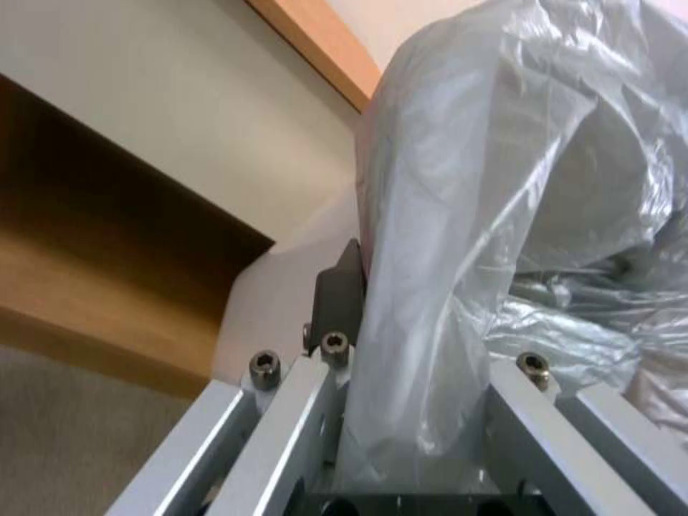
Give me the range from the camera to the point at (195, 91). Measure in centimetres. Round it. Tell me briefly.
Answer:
The camera is 30 centimeters from the point at (195, 91).
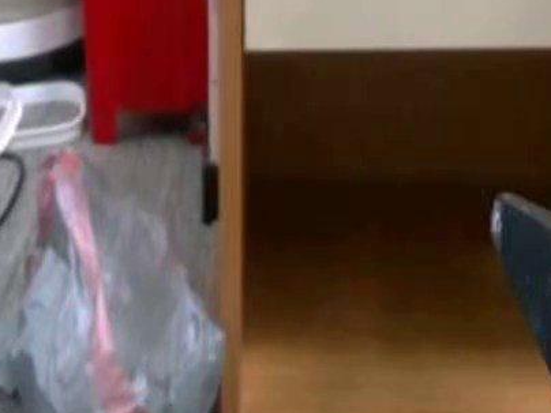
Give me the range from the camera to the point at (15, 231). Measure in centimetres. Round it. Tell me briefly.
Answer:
The camera is 73 centimeters from the point at (15, 231).
